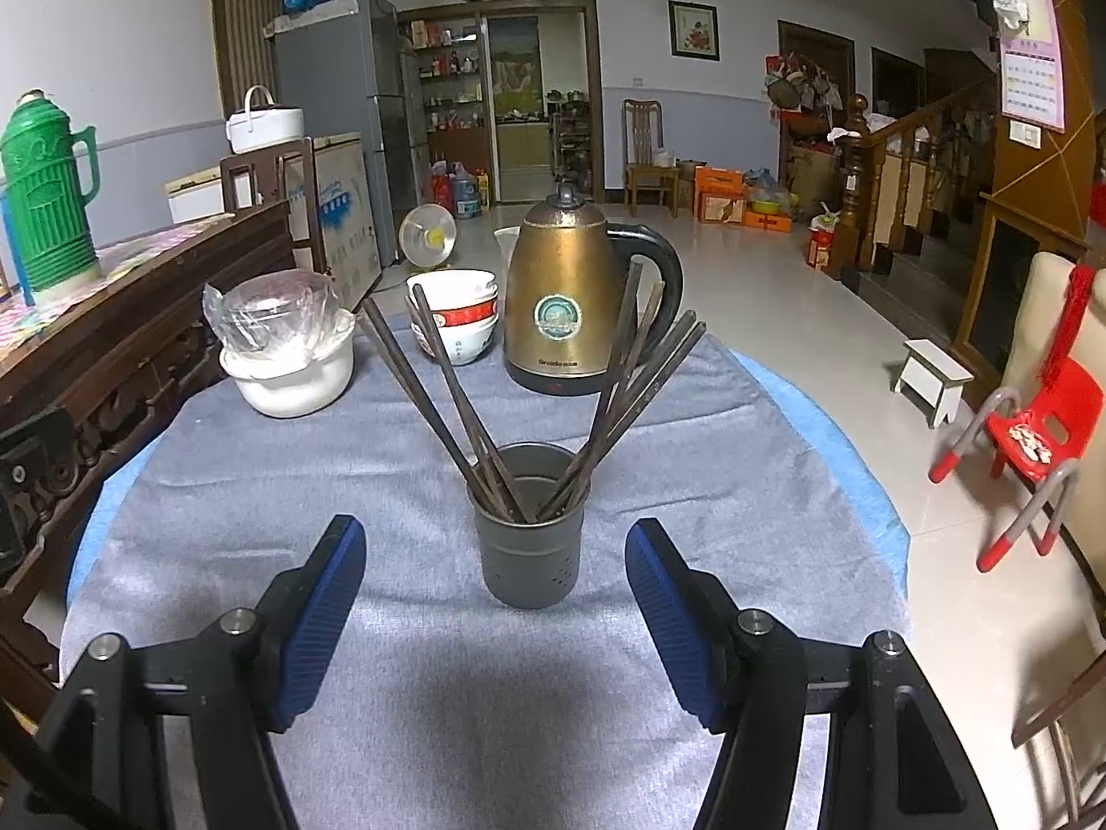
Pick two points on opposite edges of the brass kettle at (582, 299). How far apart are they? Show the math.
Actual span ≈ 21.9 cm
Edges: (534, 390), (623, 225)
Span in pixels = sqrt((623 - 534)^2 + (390 - 225)^2) = 187 px
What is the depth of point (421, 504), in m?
0.45
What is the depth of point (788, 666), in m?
0.06
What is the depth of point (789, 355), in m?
1.80
